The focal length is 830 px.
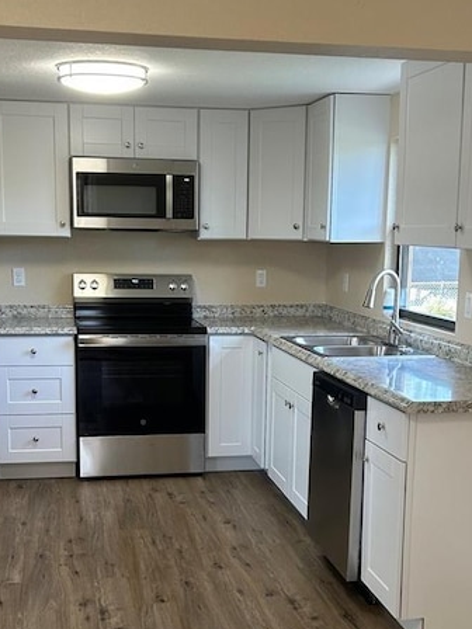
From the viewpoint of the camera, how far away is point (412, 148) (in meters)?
3.59

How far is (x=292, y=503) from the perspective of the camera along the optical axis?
4.27m

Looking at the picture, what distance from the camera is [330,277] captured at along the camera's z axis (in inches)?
226

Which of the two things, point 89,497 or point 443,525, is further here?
point 89,497

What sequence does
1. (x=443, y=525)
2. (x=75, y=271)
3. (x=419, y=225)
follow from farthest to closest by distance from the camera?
(x=75, y=271)
(x=419, y=225)
(x=443, y=525)

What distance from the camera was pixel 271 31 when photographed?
2.43 metres

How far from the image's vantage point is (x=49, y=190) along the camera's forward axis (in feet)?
16.6

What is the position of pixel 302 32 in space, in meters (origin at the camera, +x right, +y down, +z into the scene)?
(0.19, -0.79, 2.45)

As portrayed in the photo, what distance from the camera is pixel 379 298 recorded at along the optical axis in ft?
15.8

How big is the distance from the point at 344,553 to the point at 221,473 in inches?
71.7

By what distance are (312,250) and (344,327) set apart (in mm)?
766

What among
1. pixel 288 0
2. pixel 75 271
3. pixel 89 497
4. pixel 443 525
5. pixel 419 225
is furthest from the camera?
pixel 75 271

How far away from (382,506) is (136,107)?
3061 millimetres

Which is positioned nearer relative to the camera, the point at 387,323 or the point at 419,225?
the point at 419,225

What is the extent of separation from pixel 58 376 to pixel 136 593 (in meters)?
1.79

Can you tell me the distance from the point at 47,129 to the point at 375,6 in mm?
2966

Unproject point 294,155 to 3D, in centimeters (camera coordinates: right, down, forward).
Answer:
(36, -99, 533)

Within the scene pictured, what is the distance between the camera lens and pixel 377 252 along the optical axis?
498 centimetres

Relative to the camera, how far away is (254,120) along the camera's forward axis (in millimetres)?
5304

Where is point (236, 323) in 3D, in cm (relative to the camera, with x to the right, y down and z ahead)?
(0, 7, 557)

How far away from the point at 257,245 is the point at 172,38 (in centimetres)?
334

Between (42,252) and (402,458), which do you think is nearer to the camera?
(402,458)

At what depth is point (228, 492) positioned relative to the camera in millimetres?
4771
